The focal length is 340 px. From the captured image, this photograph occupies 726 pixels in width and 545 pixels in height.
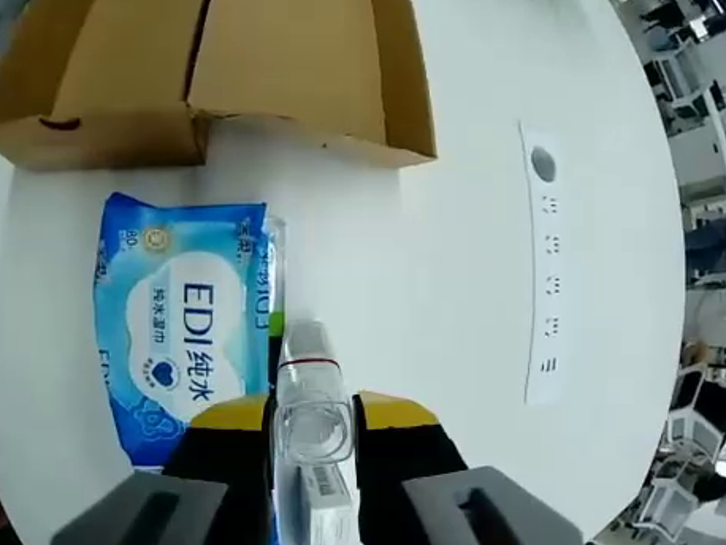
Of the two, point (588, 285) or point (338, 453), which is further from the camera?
point (588, 285)

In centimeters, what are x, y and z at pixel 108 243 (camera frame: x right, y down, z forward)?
(-14.6, -1.5, 15.2)

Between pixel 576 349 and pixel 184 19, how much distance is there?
52.3cm

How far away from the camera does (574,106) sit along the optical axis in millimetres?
348

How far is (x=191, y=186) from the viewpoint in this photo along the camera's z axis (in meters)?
0.205

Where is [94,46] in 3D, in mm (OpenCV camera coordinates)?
(-229, -199, 169)

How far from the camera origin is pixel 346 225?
241 millimetres

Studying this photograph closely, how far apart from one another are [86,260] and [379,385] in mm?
240

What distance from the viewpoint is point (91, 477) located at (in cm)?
16.9

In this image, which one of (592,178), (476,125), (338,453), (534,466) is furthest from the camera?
(592,178)

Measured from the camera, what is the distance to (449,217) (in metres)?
0.269

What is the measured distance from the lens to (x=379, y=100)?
23.9 cm

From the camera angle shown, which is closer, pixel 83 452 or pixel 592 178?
pixel 83 452

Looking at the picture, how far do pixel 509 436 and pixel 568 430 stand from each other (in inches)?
4.62

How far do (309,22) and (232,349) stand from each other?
22.9 cm

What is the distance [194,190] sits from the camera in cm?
20.6

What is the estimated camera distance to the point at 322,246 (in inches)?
9.26
